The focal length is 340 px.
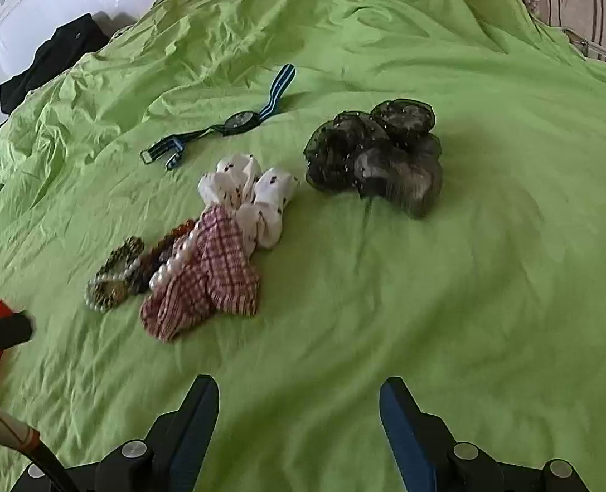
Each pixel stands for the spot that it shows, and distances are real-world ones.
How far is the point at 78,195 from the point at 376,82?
410 millimetres

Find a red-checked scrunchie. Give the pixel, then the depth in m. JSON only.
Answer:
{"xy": [204, 276], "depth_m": 0.200}

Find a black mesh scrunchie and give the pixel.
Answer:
[376,154]

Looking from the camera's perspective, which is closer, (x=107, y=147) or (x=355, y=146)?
(x=355, y=146)

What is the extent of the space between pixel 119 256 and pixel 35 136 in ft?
1.778

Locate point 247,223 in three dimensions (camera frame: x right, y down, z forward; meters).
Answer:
(-0.037, -0.016, 0.226)

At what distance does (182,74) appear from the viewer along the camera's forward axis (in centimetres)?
44.1

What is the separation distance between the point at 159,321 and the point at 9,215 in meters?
0.552

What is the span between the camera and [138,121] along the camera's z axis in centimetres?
47.5

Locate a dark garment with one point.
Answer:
[47, 59]

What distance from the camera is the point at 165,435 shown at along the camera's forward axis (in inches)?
3.01

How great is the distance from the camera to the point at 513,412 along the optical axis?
115mm

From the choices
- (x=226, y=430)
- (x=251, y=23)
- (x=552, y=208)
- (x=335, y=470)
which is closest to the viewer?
(x=335, y=470)

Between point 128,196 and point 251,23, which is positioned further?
point 251,23

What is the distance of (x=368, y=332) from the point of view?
0.165 metres

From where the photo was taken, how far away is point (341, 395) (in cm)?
14.6

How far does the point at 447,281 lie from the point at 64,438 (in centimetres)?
27.0

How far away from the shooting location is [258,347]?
181 mm

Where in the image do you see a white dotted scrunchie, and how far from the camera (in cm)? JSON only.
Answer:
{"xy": [254, 193], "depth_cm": 24.9}

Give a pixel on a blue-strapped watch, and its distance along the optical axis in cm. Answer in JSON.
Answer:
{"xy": [237, 121], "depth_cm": 39.0}

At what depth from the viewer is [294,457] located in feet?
0.432

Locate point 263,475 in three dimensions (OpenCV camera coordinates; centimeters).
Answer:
(-1.8, 10.2, 12.9)
